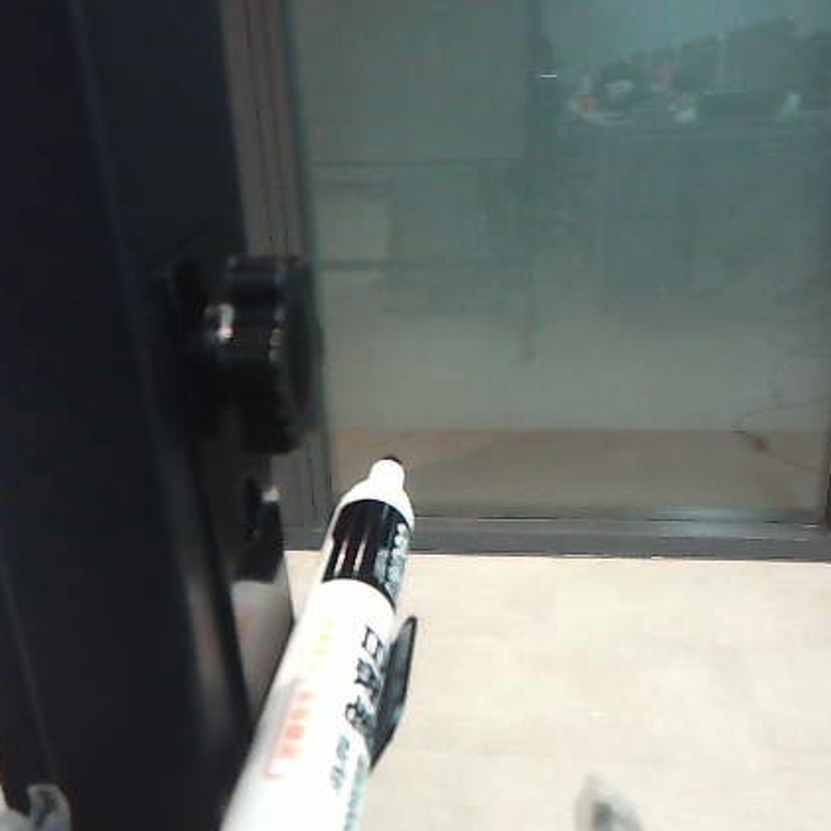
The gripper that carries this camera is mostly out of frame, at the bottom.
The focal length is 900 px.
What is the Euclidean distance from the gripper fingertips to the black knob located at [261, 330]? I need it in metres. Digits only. 0.052
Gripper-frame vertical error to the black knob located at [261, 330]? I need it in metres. up by 0.048
